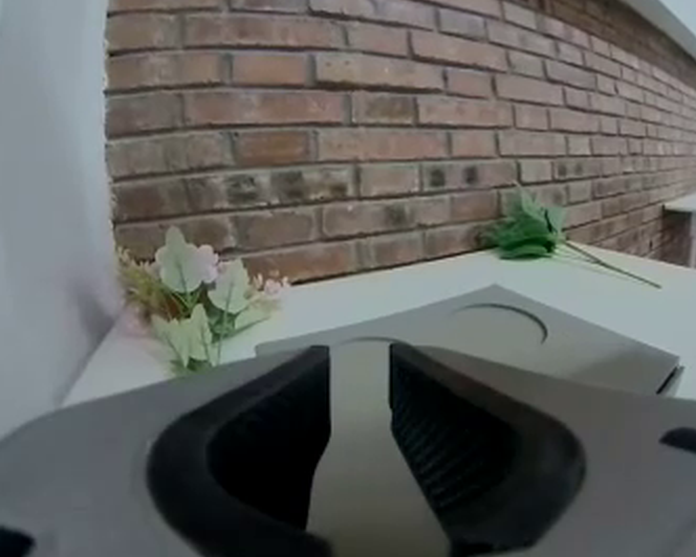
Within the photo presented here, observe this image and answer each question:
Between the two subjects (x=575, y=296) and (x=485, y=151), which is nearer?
(x=575, y=296)

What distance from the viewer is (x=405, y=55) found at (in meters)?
0.43

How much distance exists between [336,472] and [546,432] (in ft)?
0.37

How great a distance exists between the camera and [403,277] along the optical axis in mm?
493

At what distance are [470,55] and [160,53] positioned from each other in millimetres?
534

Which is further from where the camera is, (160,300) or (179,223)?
(179,223)

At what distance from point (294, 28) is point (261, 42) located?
0.189 ft

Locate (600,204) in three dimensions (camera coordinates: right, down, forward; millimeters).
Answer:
(705, -169, 720)

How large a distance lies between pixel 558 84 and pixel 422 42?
0.40 m

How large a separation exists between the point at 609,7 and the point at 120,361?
4.609 ft

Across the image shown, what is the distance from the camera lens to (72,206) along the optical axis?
28.5 centimetres

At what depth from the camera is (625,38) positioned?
24.30 inches

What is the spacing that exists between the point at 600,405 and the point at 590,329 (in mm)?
202

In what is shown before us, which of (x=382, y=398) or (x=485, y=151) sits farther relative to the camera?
(x=485, y=151)

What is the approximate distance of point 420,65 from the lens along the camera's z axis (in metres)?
0.44

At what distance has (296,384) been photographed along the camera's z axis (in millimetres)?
92

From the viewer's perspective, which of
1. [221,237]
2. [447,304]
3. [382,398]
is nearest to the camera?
[382,398]

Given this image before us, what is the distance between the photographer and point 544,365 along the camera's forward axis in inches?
7.61

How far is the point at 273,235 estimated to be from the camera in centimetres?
45.3

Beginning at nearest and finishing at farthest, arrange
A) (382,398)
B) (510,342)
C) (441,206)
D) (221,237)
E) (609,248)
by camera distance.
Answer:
(382,398), (510,342), (221,237), (441,206), (609,248)

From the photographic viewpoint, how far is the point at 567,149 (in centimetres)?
61.7

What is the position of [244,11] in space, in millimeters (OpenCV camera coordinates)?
(-156, -371, 333)

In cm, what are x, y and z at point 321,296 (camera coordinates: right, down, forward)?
(-3.6, 2.5, 44.5)
